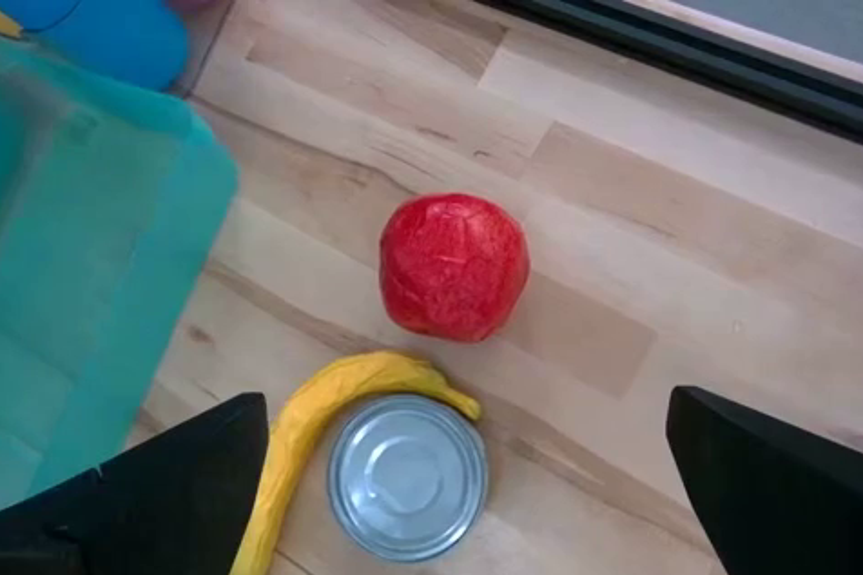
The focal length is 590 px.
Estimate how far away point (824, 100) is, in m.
0.308
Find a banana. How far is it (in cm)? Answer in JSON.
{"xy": [303, 436], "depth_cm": 32.5}
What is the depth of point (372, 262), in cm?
36.7
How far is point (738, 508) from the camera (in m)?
0.088
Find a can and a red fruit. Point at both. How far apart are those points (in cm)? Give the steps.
Can: pixel (407, 476), depth ~ 31.1 cm
Red fruit: pixel (454, 267), depth ~ 27.6 cm
Offset in the image plane ~ 10.8 cm
Depth offset = 31.1 - 27.6 = 3.5 cm
Straight-line distance = sqrt(offset in the image plane**2 + depth offset**2) = sqrt(10.8**2 + 3.5**2) = 11.4 cm
